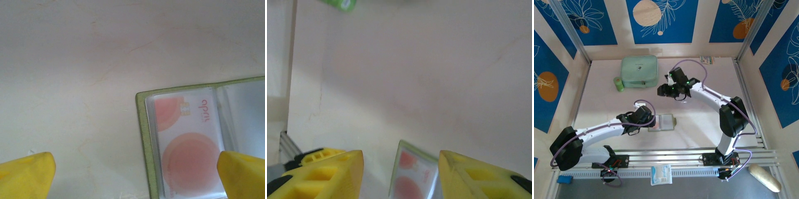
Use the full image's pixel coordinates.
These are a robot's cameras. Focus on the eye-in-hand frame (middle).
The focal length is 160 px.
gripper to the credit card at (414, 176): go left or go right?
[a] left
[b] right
b
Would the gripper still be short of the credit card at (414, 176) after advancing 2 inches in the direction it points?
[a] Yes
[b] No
a
